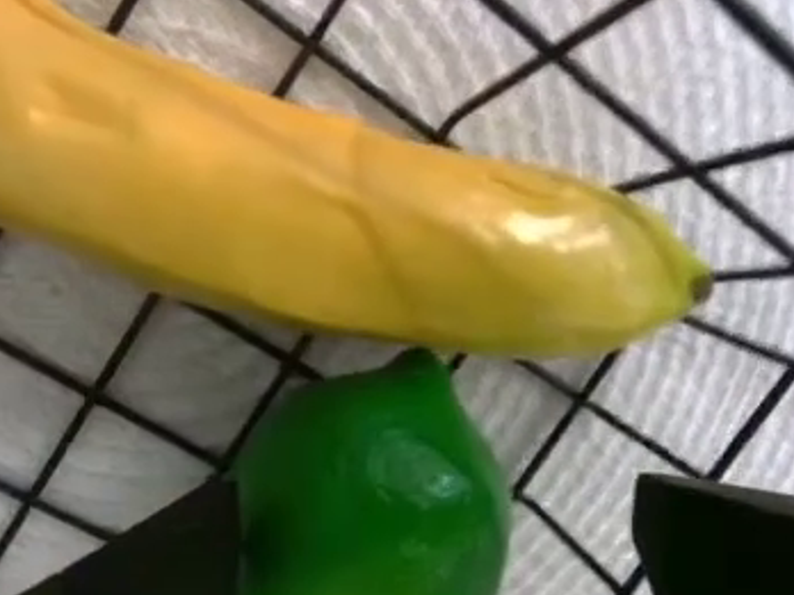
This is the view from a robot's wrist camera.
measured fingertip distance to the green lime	13 millimeters.
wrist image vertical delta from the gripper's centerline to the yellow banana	Up 49 millimeters.
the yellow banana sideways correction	Left 32 millimeters.
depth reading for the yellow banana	92 millimeters.
